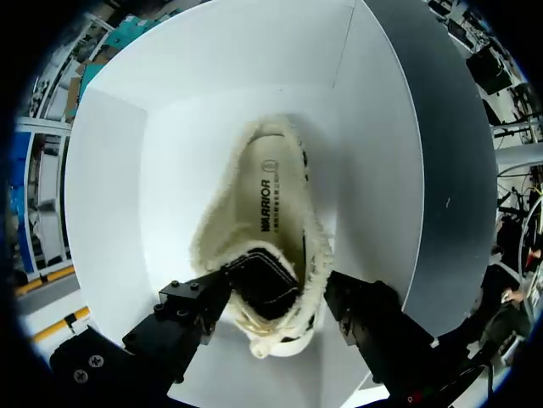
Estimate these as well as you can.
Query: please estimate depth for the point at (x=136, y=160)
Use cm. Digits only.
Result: 21.3
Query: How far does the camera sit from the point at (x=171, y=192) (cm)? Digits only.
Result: 20.9
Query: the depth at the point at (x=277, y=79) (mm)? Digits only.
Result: 169
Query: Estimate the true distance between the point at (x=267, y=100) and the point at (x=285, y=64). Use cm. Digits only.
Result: 5.5
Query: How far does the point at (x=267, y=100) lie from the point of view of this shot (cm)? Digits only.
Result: 18.6
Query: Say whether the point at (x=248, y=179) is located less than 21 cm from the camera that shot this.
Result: yes
